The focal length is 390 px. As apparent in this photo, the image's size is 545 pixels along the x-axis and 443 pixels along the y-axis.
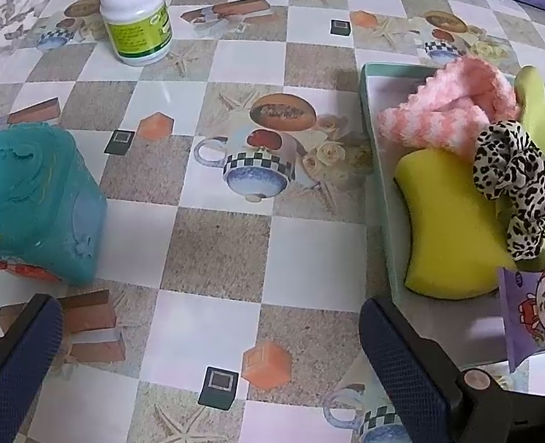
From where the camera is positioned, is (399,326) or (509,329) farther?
(509,329)

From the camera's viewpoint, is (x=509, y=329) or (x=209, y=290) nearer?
(x=509, y=329)

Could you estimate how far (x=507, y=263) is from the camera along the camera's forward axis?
0.214 m

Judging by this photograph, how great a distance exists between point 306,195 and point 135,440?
19.8cm

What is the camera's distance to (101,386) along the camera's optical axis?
21.2 centimetres

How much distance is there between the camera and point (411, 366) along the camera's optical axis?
0.088 metres

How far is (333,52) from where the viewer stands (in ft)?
1.111

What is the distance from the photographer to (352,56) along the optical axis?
0.337 meters

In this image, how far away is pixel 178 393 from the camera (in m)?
0.214

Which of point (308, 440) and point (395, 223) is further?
point (395, 223)

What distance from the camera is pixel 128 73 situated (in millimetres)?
328

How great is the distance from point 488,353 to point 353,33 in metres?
0.308

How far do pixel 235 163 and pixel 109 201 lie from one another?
99 mm

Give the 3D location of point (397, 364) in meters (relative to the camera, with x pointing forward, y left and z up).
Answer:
(0.095, -0.034, -0.038)

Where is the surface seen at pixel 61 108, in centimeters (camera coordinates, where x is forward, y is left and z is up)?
(30.9, 19.3, 10.3)

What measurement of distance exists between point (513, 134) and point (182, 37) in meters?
0.310

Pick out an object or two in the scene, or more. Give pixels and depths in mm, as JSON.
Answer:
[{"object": "white pill bottle", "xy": [135, 16], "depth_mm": 277}, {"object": "teal soft cube", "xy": [24, 200], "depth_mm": 171}]

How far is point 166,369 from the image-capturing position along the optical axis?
0.724 feet
